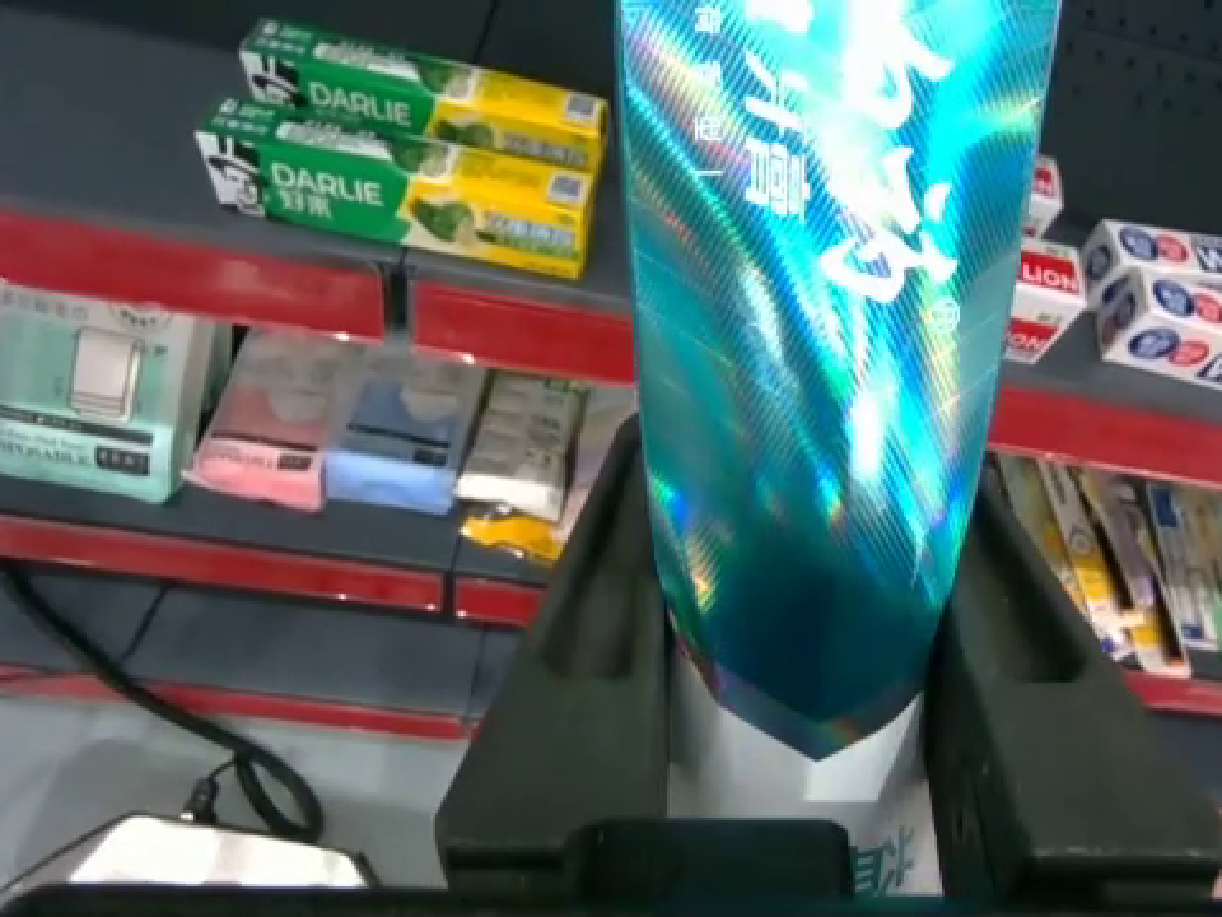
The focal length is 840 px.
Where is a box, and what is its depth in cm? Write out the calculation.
Location: (418, 192)
Edge pixels: (199, 147), (585, 226)
Apparent span = √((585 - 199)² + (226 - 147)²) = 394 px
Actual span ≈ 19.0 cm
Distance from the camera = focal length · actual span / apparent span = 840 · 19.0 / 394 = 40.5 cm
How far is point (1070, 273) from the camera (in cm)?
44.8
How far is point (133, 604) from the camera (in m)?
1.12
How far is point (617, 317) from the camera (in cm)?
44.4
